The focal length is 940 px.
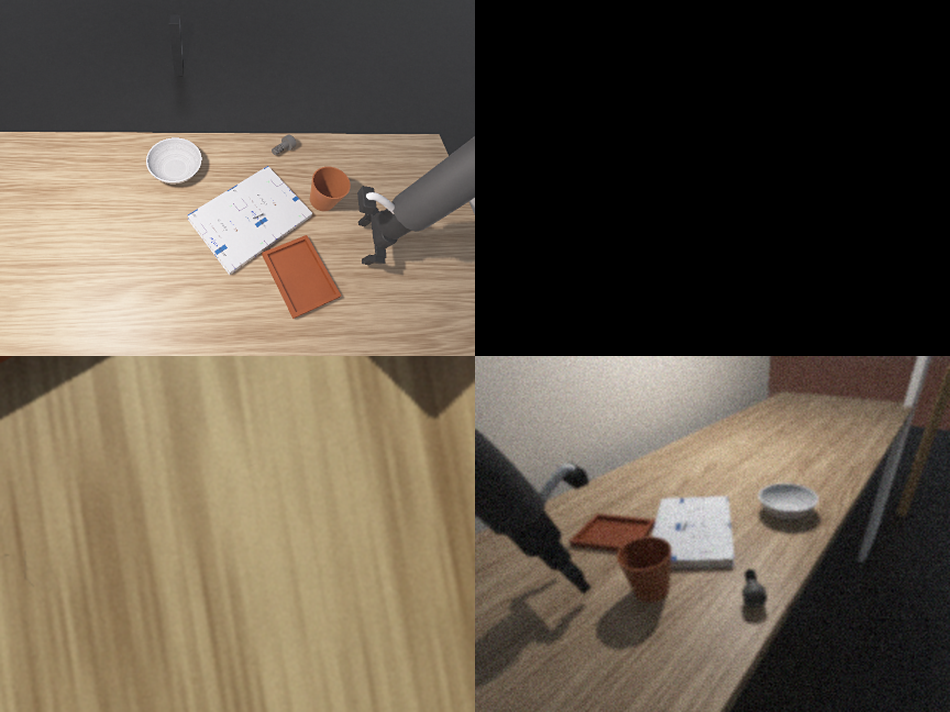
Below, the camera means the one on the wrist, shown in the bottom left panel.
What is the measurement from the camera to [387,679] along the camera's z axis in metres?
0.182

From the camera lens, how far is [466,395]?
0.628 ft

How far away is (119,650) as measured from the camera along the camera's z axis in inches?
6.94

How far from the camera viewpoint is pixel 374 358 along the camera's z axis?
0.623ft
